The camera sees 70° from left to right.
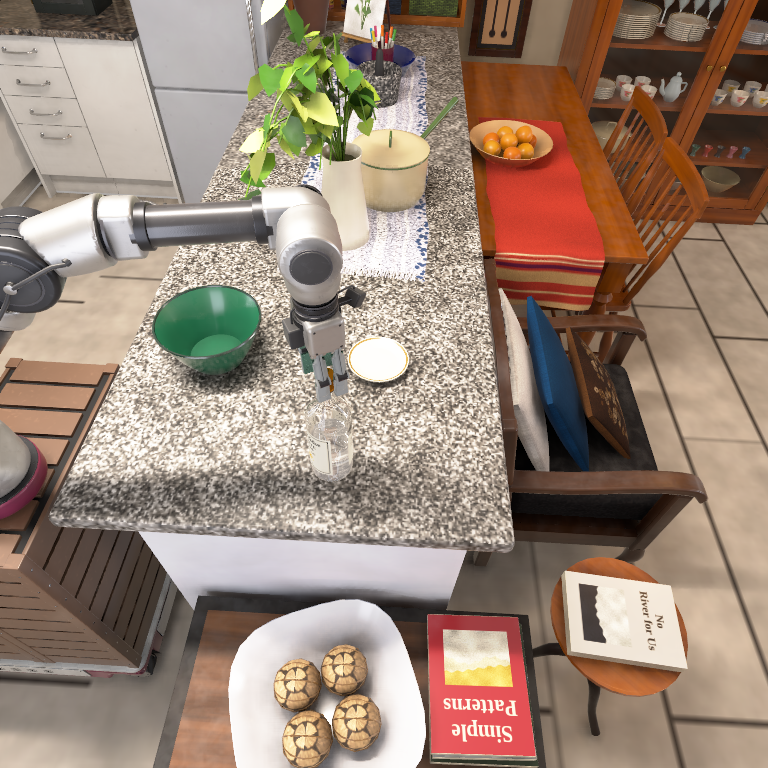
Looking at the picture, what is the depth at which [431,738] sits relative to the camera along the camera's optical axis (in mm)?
1114

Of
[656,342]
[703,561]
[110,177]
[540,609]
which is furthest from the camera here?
[110,177]

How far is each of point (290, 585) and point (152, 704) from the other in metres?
0.700

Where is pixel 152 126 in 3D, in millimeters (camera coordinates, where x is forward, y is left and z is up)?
(2915, 1228, 1366)

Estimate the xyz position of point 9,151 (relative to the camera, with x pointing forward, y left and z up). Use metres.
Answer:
(2.997, 2.042, 1.268)

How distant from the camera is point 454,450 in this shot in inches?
44.17

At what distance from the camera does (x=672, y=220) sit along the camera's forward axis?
3308 millimetres

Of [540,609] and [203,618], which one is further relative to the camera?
[540,609]

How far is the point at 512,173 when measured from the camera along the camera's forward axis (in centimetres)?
211.3

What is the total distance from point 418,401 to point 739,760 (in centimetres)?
142.5

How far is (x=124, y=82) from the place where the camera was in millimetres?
2751

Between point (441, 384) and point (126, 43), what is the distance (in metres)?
2.524

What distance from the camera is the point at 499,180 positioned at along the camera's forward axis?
2.076 meters

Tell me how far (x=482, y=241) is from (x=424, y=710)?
4.461ft

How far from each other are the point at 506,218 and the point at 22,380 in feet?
5.001

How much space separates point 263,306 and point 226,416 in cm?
34.8

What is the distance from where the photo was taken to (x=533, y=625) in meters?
1.771

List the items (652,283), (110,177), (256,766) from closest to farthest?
1. (256,766)
2. (652,283)
3. (110,177)

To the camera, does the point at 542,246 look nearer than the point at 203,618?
No

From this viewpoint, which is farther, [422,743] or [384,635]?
[384,635]

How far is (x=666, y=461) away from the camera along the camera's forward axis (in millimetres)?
2194

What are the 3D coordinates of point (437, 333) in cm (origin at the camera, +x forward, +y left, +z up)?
(134.1, -13.1, 12.3)

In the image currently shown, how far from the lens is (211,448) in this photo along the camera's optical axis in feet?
3.634
